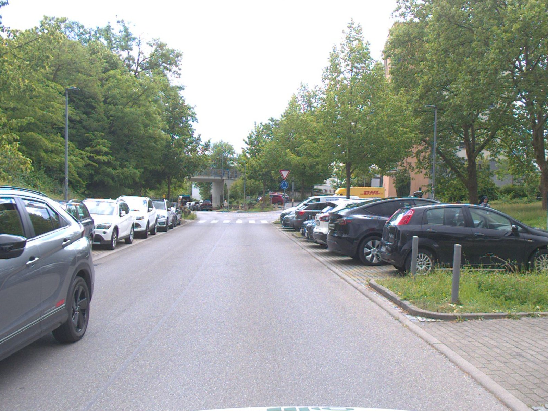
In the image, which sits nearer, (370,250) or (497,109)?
(370,250)

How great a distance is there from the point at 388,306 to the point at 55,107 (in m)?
25.0

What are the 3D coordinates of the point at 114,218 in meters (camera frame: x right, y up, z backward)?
(-5.24, -0.39, -18.25)

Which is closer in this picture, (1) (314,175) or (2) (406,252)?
(2) (406,252)

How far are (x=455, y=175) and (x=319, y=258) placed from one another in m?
32.2

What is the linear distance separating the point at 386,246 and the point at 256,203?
67.0 m

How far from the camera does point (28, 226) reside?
554 centimetres

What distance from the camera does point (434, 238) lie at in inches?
436

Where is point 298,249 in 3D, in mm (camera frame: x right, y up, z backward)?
(840, -1407, -18736)

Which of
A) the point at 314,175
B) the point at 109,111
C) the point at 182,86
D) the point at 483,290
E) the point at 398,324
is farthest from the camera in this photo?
the point at 182,86

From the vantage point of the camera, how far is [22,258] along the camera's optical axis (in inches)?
189

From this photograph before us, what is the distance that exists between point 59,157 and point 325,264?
20.9m

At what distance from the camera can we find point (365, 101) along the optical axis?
2483 cm

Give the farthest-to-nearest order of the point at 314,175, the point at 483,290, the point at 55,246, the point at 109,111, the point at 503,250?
the point at 314,175 > the point at 109,111 > the point at 503,250 > the point at 483,290 > the point at 55,246

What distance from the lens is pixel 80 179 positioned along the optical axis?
34184 mm

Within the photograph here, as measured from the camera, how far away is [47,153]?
2978cm

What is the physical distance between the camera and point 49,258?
17.3 ft

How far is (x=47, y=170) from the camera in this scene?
31.7 m

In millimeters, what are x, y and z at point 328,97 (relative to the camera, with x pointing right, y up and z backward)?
(2337, 4383, -23429)

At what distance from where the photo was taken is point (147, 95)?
118 ft

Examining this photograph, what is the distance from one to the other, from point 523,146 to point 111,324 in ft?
129

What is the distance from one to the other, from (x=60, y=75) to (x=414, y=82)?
26374mm
